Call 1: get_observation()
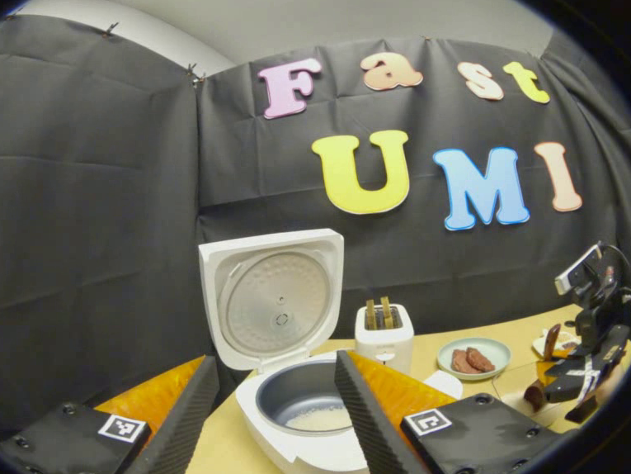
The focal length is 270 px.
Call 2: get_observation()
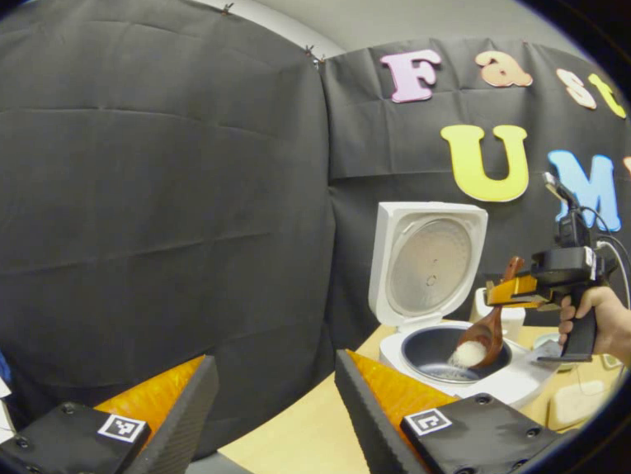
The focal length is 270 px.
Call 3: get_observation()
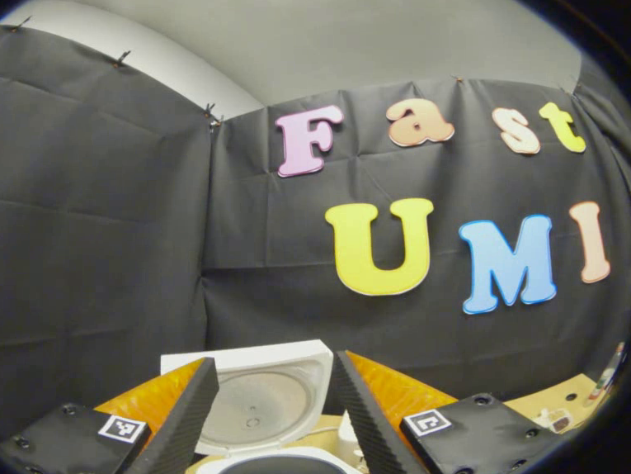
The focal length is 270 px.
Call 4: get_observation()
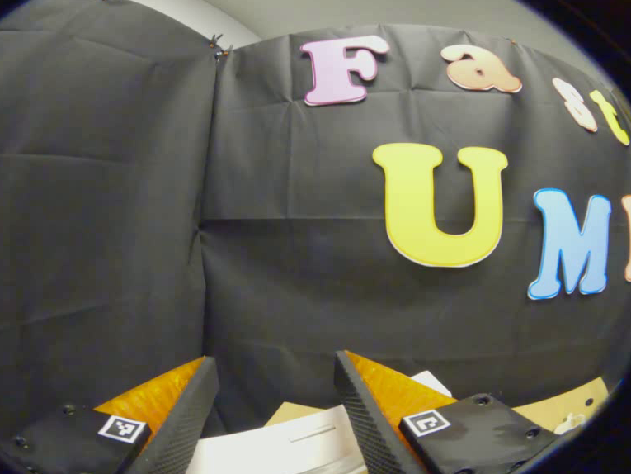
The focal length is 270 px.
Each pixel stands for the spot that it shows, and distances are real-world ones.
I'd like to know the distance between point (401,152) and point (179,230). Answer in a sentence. That's roughly 67.4 centimetres.
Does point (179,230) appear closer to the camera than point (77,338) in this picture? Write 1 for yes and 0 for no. 0
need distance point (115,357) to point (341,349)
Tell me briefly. About 61.6 centimetres.
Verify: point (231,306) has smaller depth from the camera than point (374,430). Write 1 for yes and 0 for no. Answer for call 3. 0
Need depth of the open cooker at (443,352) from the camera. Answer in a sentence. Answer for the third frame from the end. That's 49.2 centimetres.
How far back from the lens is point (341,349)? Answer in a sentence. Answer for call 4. The depth is 64.7 centimetres.
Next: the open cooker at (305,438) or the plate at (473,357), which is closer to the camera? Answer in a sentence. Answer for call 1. The open cooker is nearer.
